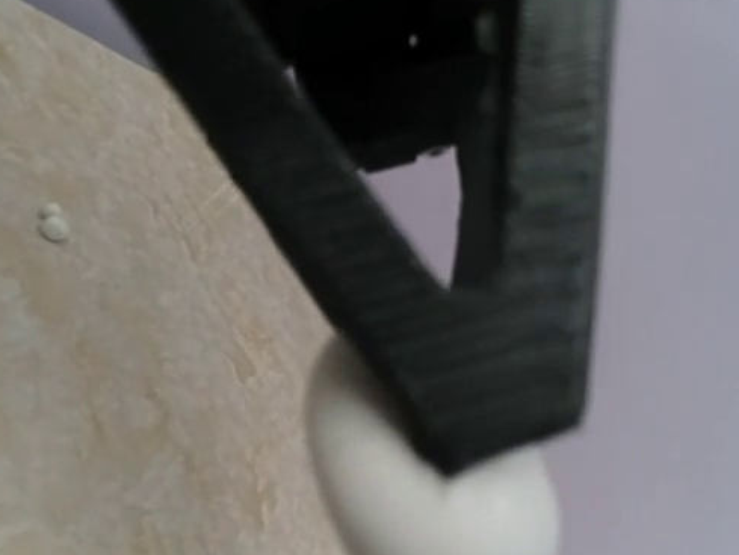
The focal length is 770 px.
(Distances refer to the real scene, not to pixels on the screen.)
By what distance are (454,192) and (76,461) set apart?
51.4 centimetres

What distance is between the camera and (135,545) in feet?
1.381

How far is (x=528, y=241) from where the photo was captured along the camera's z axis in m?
0.070

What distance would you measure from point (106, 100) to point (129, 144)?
0.049m

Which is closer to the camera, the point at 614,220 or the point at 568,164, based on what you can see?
the point at 568,164

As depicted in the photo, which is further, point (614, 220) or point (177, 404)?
point (614, 220)

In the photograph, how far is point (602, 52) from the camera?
2.72 inches

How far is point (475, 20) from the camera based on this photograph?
14.2cm

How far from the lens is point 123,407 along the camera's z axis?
0.475m

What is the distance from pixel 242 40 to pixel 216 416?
50.0cm

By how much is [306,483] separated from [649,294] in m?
0.340

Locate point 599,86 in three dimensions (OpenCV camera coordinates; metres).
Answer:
(0.021, -0.018, 0.069)

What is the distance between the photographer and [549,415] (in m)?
0.069

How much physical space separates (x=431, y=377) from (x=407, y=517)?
0.014m

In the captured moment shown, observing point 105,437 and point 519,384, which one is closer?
point 519,384

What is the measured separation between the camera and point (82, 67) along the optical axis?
653 millimetres

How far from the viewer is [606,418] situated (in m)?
0.657

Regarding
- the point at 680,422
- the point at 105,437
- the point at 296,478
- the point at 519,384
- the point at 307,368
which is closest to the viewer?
the point at 519,384

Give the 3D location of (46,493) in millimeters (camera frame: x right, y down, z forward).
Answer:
(-175, 118, 392)

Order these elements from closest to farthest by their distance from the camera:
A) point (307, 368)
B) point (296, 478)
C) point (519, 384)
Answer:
point (519, 384) → point (296, 478) → point (307, 368)

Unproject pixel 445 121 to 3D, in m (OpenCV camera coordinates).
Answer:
(0.015, -0.031, 0.154)

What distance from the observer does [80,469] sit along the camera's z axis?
0.420m

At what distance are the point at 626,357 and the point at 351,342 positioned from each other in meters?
0.636
